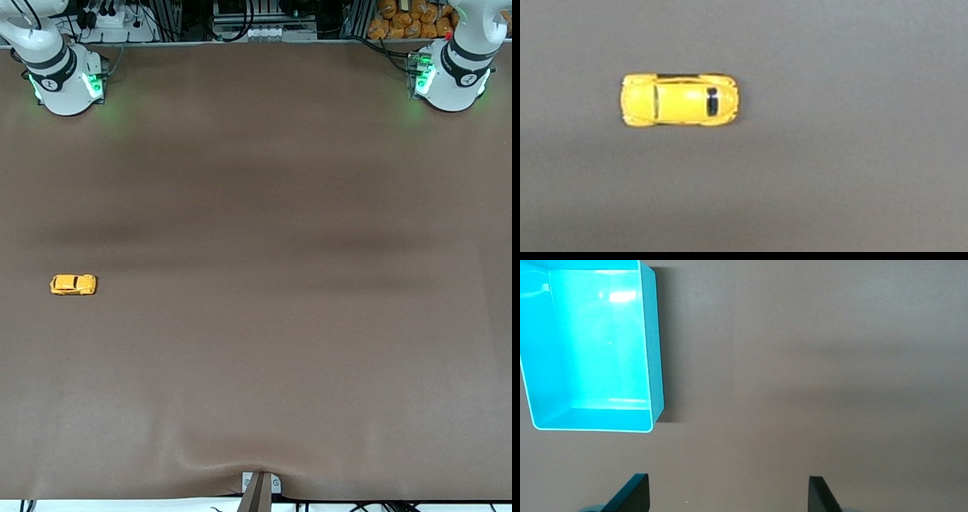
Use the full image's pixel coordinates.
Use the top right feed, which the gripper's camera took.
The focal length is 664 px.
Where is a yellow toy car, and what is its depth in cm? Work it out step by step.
Pixel: (680, 102)
Edges: (620, 101), (740, 101)
Span in pixels = 740 - 620 = 120 px
True span ≈ 10.5 cm
Distance = focal length * true span / span in pixels = 664 * 10.5 / 120 = 58.1 cm
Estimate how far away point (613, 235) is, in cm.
62.0
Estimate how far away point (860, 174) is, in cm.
61.2
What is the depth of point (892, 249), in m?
0.618
